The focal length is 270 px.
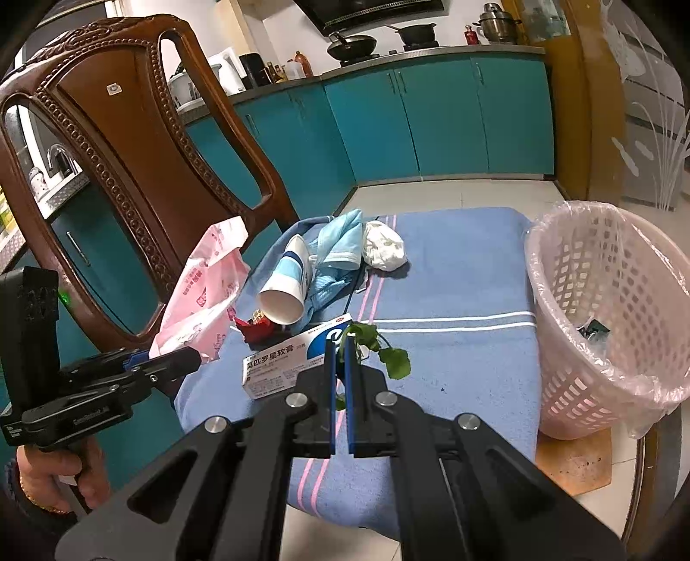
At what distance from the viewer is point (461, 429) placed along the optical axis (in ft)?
0.204

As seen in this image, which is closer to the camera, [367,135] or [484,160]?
[484,160]

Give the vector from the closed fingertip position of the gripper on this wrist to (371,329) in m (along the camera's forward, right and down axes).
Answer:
(0.010, 0.015, -0.011)

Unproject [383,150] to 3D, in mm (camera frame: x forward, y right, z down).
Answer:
(1428, 250, -770)

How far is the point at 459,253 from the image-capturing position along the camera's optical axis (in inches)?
12.58

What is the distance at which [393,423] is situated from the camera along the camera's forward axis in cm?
7.1

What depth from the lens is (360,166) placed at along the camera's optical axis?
1.560 metres

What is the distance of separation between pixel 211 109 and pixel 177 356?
16.91 inches

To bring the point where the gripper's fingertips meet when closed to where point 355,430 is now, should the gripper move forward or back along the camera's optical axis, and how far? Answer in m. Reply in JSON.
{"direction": "back", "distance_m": 0.059}

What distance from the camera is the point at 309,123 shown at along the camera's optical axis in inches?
46.22

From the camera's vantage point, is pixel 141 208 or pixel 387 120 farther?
pixel 387 120

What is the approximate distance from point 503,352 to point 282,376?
0.215 m

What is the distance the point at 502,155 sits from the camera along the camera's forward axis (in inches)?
45.56

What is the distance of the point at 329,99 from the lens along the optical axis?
129.1 centimetres

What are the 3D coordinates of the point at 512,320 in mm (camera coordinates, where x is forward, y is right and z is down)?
(222, 169, 39)

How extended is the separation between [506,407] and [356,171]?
5.370 ft

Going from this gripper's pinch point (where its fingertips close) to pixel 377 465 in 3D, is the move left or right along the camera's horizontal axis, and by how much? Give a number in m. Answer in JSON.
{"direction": "right", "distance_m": 0.027}

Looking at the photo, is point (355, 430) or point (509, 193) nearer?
point (355, 430)

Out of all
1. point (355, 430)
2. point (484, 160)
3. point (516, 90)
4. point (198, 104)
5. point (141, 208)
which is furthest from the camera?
point (484, 160)

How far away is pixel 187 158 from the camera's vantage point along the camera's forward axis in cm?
31.7

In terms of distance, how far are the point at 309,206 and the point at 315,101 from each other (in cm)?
61.3

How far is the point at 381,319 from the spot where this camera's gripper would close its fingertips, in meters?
0.165

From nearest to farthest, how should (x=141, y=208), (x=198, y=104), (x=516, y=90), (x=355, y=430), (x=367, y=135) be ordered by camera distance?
(x=355, y=430), (x=141, y=208), (x=198, y=104), (x=516, y=90), (x=367, y=135)

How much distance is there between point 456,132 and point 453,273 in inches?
50.65

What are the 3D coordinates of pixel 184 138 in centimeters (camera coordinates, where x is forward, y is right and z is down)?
(31.0, -23.8, -21.5)

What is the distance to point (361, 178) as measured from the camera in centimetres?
162.4

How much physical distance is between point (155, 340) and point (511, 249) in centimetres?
39.4
